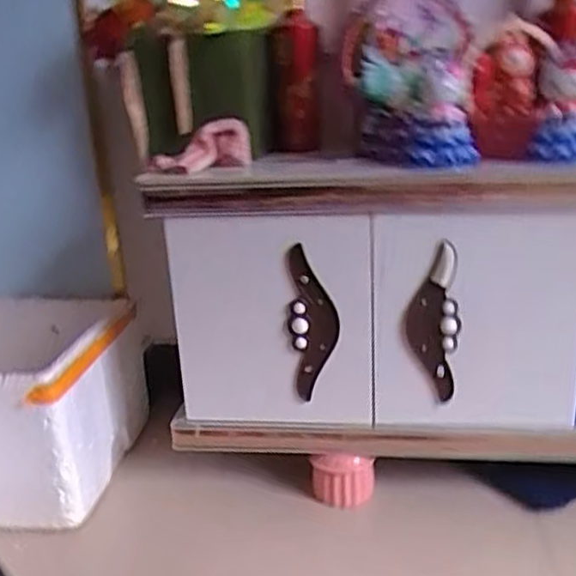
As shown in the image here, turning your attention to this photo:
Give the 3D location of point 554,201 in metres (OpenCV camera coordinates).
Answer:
(0.305, -0.099, 0.789)

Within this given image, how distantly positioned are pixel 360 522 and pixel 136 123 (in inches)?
25.60

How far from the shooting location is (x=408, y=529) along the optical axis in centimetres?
97.9

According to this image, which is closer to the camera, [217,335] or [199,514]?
[217,335]

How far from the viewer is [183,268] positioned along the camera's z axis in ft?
2.894

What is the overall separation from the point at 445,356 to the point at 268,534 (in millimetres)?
398

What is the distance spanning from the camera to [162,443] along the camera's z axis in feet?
3.675

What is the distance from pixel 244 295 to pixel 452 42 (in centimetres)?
41.9

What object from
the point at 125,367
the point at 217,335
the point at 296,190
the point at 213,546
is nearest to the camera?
the point at 296,190

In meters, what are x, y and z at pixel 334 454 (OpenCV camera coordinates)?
(0.063, 0.228, 0.931)

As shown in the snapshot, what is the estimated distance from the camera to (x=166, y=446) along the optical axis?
1.115m

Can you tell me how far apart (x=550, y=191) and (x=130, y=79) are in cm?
55.5

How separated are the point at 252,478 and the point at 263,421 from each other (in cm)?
16.0

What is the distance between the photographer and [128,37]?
91.8 centimetres

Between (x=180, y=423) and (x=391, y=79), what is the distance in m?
0.538

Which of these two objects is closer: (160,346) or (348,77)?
(348,77)

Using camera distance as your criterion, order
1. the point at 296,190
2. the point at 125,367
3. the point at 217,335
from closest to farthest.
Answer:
the point at 296,190 → the point at 217,335 → the point at 125,367

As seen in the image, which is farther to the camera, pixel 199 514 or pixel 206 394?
pixel 199 514

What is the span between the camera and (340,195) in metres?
0.830

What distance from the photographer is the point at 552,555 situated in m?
0.915

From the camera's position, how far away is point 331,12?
3.003ft

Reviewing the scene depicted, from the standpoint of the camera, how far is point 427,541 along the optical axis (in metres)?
0.970

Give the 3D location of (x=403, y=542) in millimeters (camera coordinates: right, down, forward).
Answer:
(166, 367, 977)
